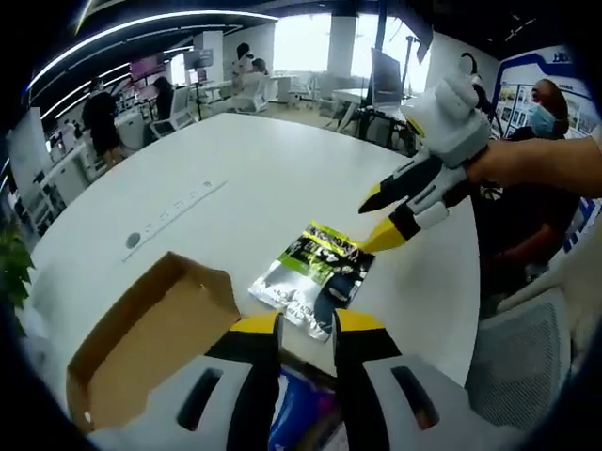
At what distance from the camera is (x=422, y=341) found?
19.7 centimetres

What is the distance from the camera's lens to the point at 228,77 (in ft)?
13.68

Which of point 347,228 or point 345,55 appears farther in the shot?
point 345,55

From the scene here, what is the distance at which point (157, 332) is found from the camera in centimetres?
16.2

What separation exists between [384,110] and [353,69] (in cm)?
416.4

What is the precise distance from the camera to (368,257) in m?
0.29

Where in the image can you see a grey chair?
(527, 376)

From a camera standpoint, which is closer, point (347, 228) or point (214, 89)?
point (347, 228)

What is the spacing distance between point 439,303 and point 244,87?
3221 millimetres

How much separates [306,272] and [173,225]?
0.27 metres

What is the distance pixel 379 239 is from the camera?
0.19m

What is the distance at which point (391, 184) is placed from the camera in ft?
0.72

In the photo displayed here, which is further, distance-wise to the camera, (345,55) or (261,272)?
(345,55)

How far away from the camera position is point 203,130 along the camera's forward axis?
2.276 feet

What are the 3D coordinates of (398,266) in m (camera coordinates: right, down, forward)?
(0.141, 0.067, 0.283)

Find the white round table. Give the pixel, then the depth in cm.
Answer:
(254, 169), 45.6 cm

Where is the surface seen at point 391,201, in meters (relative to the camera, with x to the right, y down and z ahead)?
(0.104, -0.028, 0.231)

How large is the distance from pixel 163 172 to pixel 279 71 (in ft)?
16.75

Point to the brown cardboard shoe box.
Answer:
(150, 329)

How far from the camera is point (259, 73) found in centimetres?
211.2
